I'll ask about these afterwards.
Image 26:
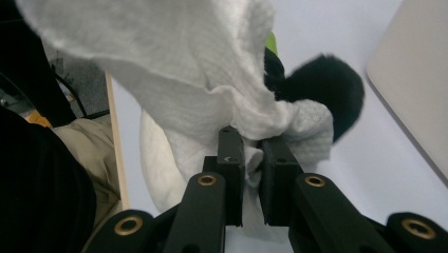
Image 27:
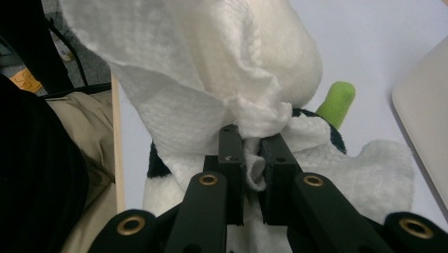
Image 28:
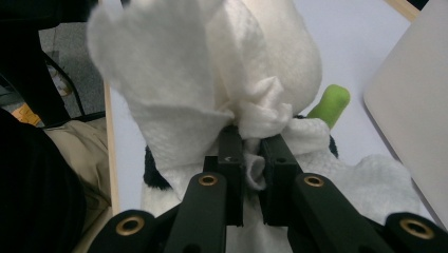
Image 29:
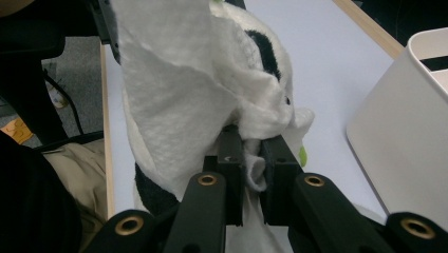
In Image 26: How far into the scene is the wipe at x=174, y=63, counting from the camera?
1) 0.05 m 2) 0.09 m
2
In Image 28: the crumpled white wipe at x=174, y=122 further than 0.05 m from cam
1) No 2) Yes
2
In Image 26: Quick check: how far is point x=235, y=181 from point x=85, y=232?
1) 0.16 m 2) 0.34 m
2
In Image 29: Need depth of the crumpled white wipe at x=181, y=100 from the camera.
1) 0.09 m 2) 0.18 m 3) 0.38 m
1
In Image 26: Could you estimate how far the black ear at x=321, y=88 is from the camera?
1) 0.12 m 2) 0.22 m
1
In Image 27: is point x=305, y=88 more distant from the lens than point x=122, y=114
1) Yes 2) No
2
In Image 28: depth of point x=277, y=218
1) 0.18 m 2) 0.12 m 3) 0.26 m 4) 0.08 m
4
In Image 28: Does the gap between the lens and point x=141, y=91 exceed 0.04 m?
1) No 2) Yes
2
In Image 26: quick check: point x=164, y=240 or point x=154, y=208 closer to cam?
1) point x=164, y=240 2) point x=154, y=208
1
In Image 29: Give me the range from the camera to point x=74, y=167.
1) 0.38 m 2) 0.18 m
1
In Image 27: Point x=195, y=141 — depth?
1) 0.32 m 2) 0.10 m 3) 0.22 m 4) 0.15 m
2
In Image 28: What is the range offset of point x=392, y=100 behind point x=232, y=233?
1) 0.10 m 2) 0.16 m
2
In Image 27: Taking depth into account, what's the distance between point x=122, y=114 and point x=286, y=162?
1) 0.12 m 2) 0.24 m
2
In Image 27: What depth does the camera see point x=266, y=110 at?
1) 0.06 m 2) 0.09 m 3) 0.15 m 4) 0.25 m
2
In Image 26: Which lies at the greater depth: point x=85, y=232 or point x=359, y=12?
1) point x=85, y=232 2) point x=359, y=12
2
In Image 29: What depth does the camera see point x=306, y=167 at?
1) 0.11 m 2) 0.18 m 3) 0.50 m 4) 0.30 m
4
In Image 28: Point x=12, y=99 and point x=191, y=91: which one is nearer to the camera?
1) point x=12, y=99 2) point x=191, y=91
2
